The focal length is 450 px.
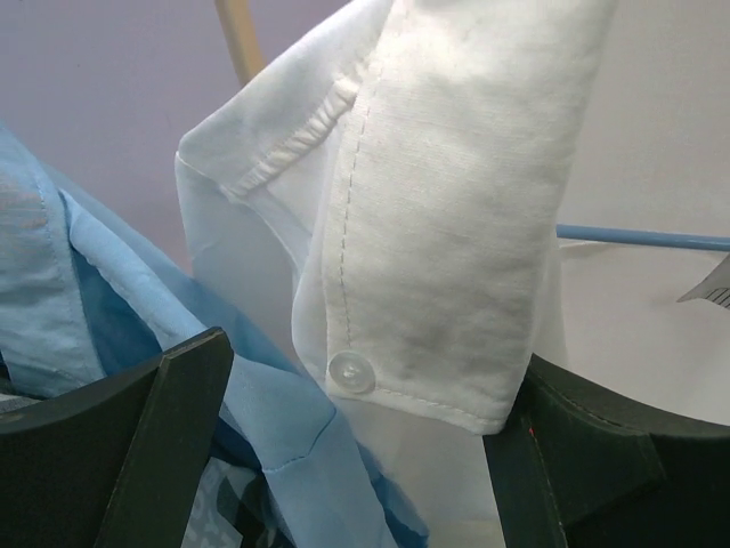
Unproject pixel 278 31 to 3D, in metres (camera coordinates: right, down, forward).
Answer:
(-0.109, -0.300, 0.535)

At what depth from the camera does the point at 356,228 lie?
9.7 centimetres

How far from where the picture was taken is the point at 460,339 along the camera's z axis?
3.83 inches

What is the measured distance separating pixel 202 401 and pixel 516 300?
8.8cm

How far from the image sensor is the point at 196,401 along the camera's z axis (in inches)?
4.67

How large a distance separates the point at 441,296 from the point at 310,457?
11.6 centimetres

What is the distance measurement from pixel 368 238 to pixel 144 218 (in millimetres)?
571

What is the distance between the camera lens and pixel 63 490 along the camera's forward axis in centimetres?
6.7

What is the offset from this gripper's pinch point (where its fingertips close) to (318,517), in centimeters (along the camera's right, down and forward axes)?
(-1.4, 8.0, 3.5)

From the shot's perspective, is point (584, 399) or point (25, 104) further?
point (25, 104)

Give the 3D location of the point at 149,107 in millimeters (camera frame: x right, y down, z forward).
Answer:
(-251, -197, 507)

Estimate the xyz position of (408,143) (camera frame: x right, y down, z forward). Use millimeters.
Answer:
(8, -28, 91)

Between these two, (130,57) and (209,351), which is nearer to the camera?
(209,351)

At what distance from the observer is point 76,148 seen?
0.491 meters

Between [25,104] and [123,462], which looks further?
[25,104]

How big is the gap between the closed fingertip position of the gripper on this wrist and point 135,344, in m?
0.113

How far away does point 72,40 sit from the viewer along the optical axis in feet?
1.424

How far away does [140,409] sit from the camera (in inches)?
3.55

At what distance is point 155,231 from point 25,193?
0.464 metres

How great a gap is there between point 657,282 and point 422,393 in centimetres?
49.5

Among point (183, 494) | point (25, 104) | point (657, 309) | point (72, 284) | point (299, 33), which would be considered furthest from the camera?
point (299, 33)

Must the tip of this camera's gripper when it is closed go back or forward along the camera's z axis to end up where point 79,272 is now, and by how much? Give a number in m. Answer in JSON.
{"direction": "forward", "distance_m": 0.029}

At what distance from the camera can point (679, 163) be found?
1.631 feet

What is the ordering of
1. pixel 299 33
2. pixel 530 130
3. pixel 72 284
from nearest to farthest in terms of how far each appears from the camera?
pixel 530 130, pixel 72 284, pixel 299 33

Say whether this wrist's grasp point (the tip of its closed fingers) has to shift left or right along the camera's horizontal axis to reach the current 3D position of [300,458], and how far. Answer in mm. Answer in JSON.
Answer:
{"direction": "left", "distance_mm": 20}

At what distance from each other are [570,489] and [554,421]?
0.011 metres

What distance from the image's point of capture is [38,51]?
1.396ft
